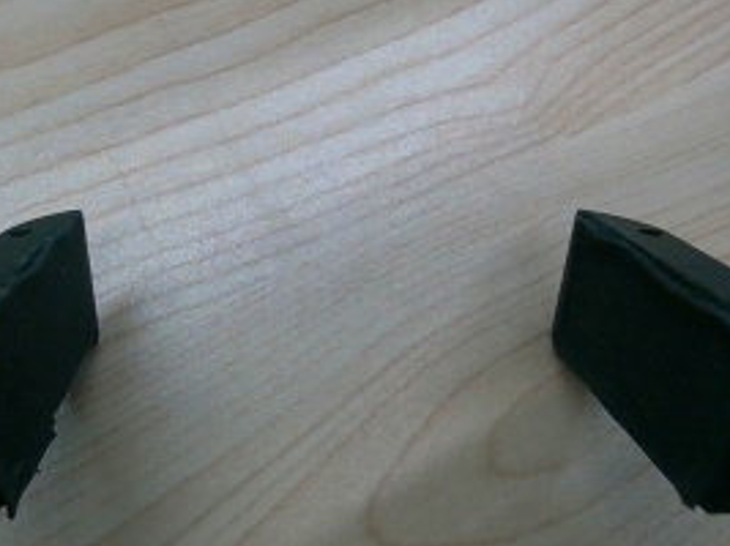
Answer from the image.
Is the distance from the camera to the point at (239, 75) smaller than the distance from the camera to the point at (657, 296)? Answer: no
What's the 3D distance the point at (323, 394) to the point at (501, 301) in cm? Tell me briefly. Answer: Around 3.7 cm.
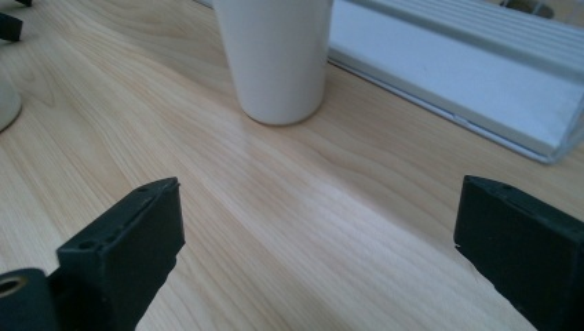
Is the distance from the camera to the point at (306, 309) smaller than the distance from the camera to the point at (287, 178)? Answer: yes
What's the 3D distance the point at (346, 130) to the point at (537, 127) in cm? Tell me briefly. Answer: Around 12.1 cm.
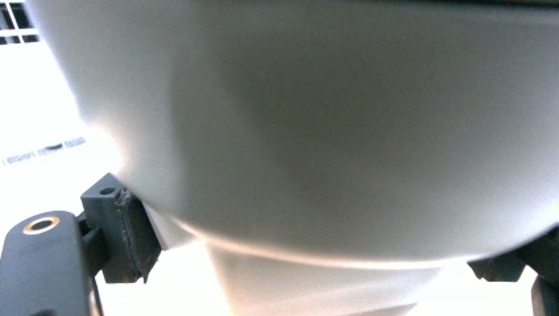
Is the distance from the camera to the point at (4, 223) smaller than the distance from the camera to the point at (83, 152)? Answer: yes
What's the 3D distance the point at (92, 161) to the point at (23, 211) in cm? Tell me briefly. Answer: Around 11.2 cm.
